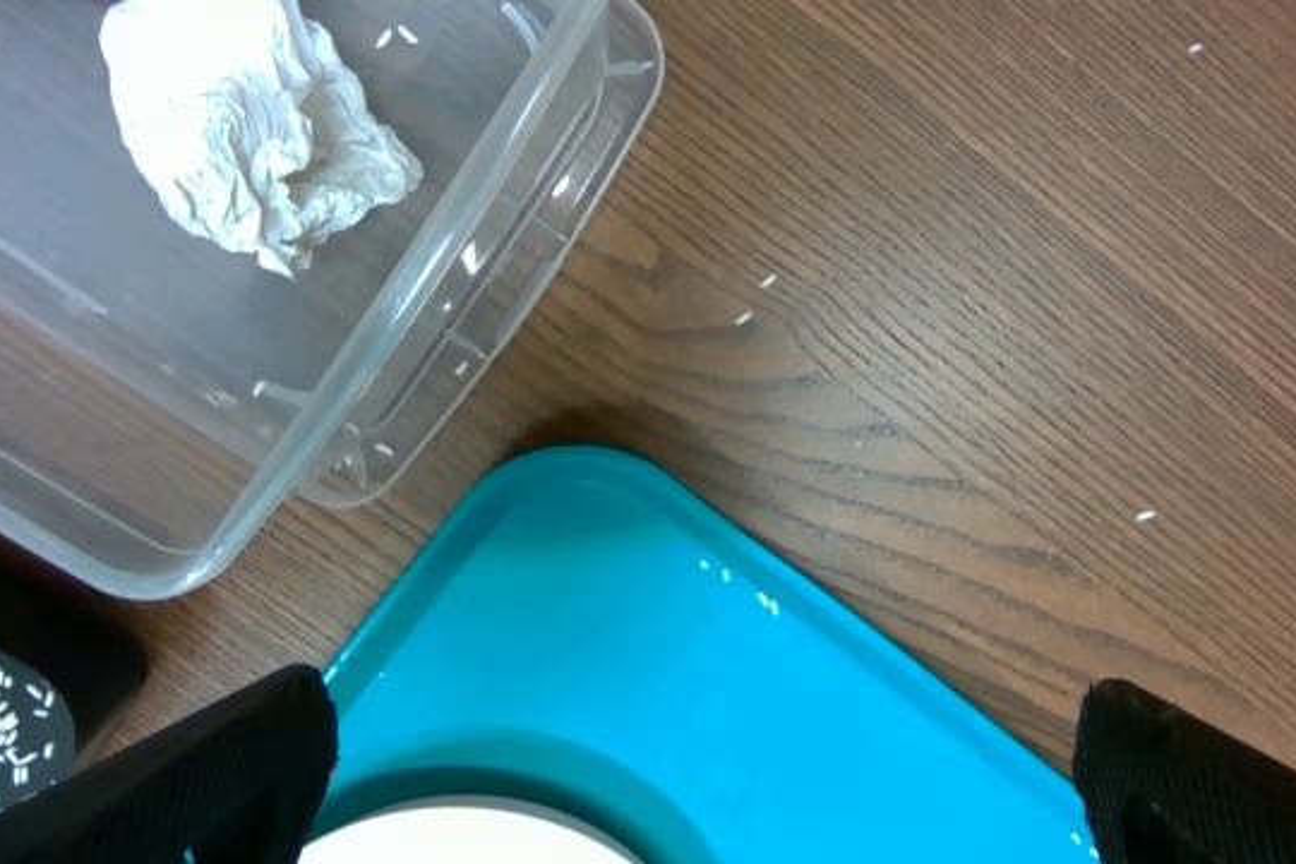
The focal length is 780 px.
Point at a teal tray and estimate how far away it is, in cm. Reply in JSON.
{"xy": [850, 718], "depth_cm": 28.8}
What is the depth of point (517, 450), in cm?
26.9
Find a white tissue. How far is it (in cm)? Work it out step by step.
Pixel: (253, 121)
Edge pixels: (147, 181), (335, 49)
Span in the image = √((335 − 147)² + (181 − 49)²) = 230 px
Physical span ≈ 6.5 cm
Distance from the camera = focal length × physical span ÷ span in the image = 780 × 6.5 ÷ 230 = 22.0 cm
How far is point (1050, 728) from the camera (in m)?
0.296
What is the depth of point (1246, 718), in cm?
29.9
